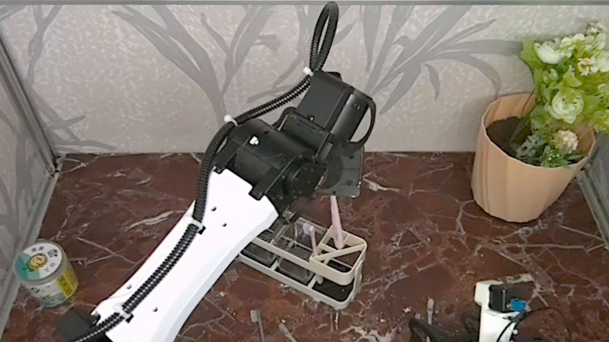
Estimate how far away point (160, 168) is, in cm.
121.9
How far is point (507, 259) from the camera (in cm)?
106.8
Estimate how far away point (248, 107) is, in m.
1.18
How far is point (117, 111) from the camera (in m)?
1.18
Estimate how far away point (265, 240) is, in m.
0.97
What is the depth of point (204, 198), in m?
0.51
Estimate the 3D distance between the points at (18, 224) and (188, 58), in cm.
48.9
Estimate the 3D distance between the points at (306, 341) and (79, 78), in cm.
67.2
